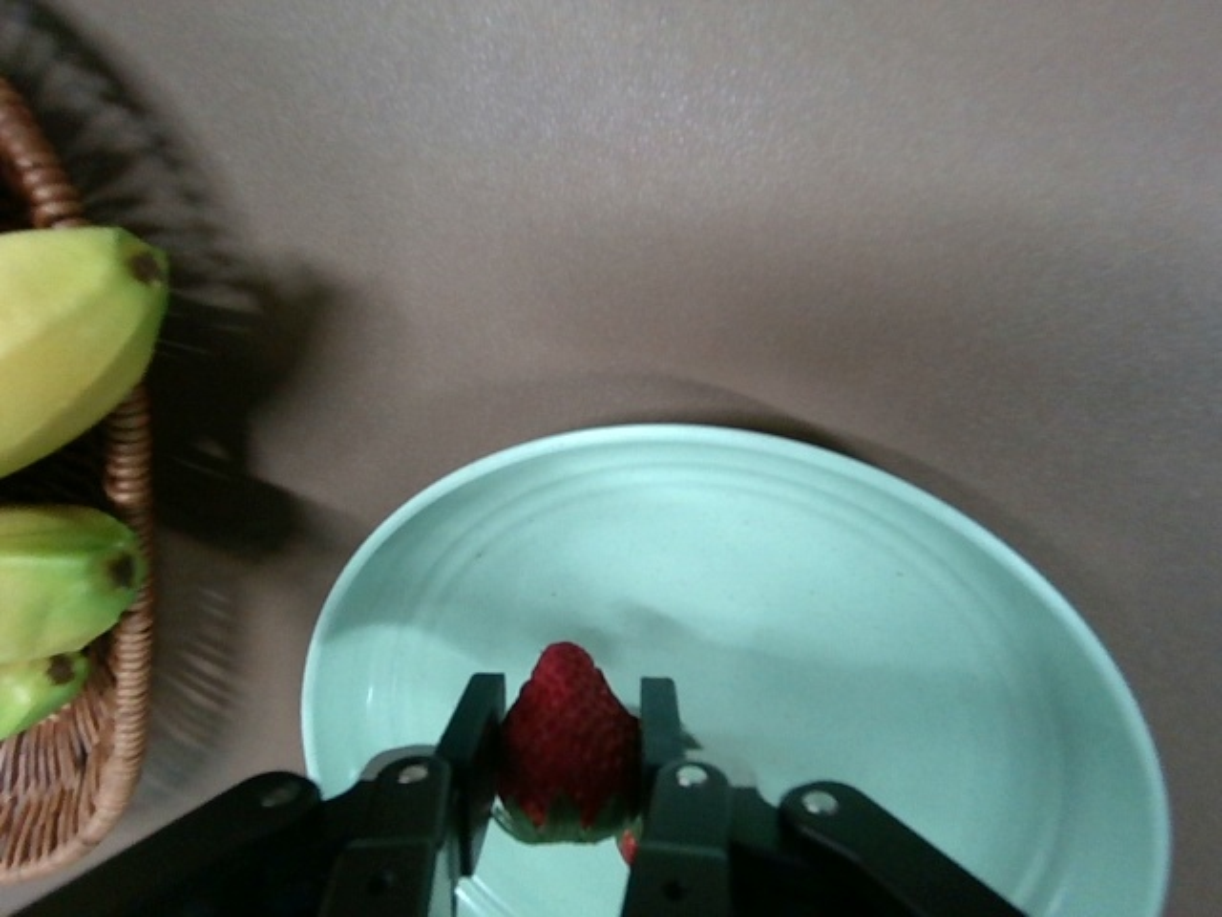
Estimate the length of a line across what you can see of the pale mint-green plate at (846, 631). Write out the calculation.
Physical size ≈ 16.7 cm
Edge pixels: (341, 578), (1141, 717)
Apparent size = √((1141 - 341)² + (717 - 578)²) = 812 px
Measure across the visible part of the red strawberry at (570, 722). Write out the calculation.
Physical size ≈ 3.6 cm
Edge pixels: (567, 839), (573, 644)
Apparent size = √((573 - 567)² + (839 - 644)²) = 195 px
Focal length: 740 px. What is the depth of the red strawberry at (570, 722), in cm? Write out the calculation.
Distance from the camera = focal length · physical size / apparent size = 740 · 3.6 / 195 = 13.7 cm
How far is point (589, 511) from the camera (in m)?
0.17
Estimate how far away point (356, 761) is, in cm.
20.0
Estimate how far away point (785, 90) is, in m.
0.14
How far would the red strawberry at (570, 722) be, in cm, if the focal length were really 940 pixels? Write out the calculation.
Distance from the camera = focal length · physical size / apparent size = 940 · 3.6 / 195 = 17.4 cm
